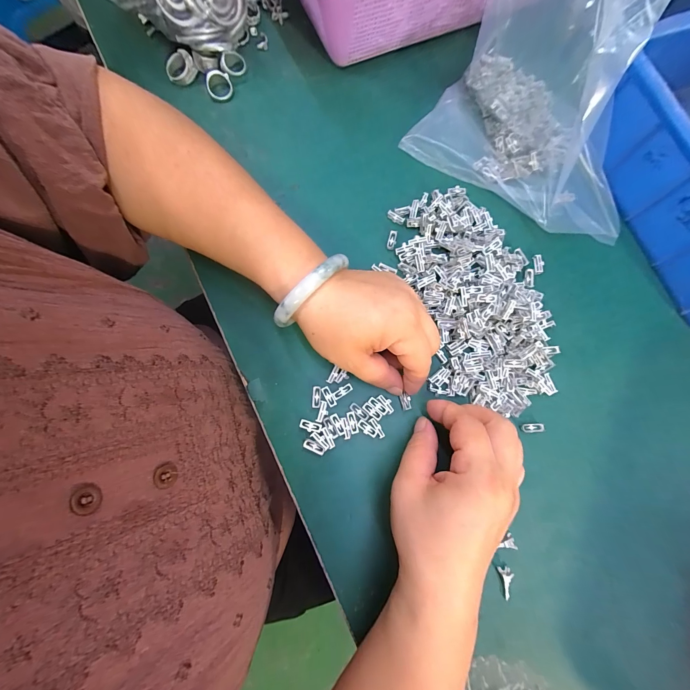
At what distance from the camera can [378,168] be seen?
28.7cm

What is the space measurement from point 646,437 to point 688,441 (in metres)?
0.03

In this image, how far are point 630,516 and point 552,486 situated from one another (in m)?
0.06

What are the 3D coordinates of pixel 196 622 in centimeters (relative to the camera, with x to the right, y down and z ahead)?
(-7.8, 14.6, 16.0)

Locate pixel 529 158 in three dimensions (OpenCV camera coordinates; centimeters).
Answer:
(16.8, -17.1, 27.9)

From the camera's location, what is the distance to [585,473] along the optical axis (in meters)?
0.23

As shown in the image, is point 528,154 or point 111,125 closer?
point 111,125

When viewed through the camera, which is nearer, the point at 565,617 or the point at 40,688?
the point at 40,688

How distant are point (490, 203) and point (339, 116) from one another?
165 mm

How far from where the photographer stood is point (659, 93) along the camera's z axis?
0.23 meters

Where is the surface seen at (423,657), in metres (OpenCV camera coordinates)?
(0.040, 0.160, 0.156)

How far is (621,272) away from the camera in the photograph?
26.9 cm

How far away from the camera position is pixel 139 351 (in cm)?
18.7

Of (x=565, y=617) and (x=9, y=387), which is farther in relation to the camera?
(x=565, y=617)

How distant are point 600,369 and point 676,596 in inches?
6.54

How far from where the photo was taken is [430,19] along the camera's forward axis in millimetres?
288

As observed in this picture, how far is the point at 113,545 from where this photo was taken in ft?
0.49

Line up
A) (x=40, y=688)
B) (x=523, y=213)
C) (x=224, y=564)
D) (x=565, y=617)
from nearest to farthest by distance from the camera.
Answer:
(x=40, y=688)
(x=224, y=564)
(x=565, y=617)
(x=523, y=213)

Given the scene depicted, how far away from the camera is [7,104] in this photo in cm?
15.4

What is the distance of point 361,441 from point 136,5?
0.42 meters

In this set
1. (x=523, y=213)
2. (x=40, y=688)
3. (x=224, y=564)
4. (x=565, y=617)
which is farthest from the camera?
(x=523, y=213)

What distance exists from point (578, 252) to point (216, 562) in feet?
1.19

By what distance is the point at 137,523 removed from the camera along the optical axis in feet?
0.53
